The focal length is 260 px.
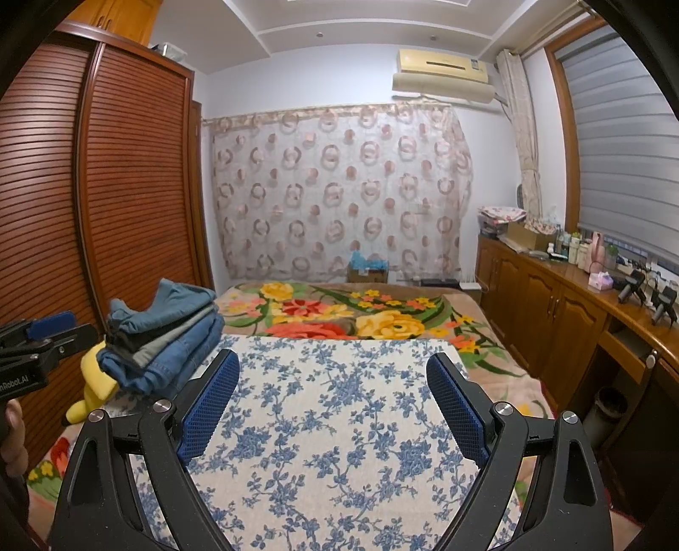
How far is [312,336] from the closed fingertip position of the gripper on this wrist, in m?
0.991

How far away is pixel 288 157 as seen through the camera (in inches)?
80.00

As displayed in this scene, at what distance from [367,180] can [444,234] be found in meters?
0.799

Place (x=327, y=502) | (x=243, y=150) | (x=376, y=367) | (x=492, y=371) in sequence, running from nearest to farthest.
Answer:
(x=327, y=502)
(x=376, y=367)
(x=492, y=371)
(x=243, y=150)

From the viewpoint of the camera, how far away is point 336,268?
232.3cm

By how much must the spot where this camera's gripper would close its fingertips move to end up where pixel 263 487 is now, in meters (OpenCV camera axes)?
(-0.088, 0.223, 0.116)

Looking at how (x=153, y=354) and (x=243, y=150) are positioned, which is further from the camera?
(x=243, y=150)

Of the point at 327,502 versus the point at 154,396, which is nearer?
the point at 327,502

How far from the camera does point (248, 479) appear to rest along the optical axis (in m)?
0.253

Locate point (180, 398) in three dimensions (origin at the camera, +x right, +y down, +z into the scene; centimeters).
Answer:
(-5.4, 4.2, 7.5)

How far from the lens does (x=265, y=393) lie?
415 mm

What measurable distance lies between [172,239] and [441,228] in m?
1.976

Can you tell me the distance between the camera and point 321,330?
115.1 cm

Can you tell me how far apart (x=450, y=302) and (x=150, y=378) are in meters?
1.397

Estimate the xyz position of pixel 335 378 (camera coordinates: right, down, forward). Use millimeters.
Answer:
(5, 178, 455)

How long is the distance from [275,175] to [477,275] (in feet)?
6.584

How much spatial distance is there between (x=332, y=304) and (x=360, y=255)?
0.955 m

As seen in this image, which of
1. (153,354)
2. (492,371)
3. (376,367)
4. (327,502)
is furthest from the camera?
(492,371)

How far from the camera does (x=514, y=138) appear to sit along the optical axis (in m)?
1.710

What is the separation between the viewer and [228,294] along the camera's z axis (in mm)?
1489

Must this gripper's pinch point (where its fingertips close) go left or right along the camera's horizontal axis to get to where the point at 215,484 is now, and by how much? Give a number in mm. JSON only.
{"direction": "left", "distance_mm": 153}

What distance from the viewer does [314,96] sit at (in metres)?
1.838

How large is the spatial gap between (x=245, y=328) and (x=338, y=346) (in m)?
0.715

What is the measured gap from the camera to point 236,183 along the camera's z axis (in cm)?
213.3

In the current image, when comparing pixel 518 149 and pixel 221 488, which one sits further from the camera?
pixel 518 149

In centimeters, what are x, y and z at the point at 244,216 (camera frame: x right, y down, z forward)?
(-79.6, -58.8, 223.3)

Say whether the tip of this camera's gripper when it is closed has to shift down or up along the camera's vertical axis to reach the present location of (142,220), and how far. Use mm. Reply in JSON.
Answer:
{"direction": "up", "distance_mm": 308}
